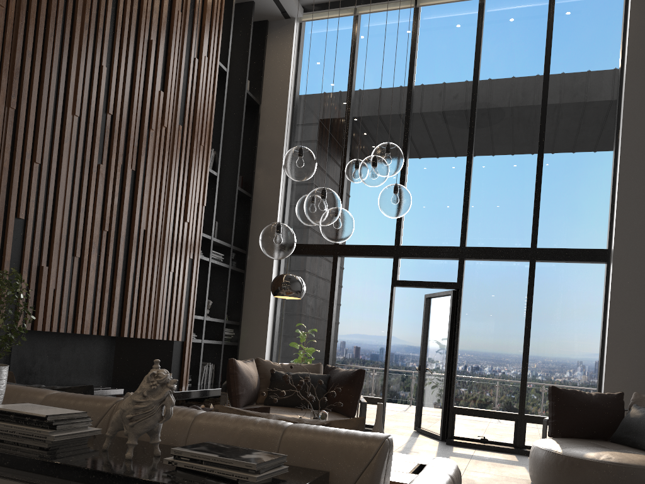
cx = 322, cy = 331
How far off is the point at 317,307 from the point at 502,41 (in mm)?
4241

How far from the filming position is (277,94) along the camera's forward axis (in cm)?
793

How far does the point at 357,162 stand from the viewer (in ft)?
12.9

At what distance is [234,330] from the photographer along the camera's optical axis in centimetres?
789

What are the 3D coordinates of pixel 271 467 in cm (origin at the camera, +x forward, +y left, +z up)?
(146, 13, -36)

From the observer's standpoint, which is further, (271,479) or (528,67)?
(528,67)

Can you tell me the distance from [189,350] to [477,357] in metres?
3.58

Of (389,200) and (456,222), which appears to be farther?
(456,222)

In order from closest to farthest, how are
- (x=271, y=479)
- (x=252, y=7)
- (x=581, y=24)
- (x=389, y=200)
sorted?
(x=271, y=479) → (x=389, y=200) → (x=581, y=24) → (x=252, y=7)

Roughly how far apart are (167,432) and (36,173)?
3363 mm

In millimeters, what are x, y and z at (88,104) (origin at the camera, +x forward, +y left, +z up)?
(4742, 2013, 1950)

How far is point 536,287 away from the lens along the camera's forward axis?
685 cm

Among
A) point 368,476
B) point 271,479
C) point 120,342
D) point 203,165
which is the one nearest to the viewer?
point 271,479

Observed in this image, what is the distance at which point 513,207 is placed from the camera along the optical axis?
700 cm

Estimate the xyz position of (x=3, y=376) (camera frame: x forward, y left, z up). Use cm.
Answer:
(184, 107, -15)

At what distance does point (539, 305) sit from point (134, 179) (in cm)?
489

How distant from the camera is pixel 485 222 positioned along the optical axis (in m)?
7.10

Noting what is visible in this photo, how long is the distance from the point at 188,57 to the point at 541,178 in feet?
14.4

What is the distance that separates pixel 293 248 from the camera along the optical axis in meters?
3.53

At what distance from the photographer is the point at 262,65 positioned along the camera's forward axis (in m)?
7.99

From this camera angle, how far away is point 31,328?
4.35m

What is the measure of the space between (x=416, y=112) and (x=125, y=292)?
465 centimetres
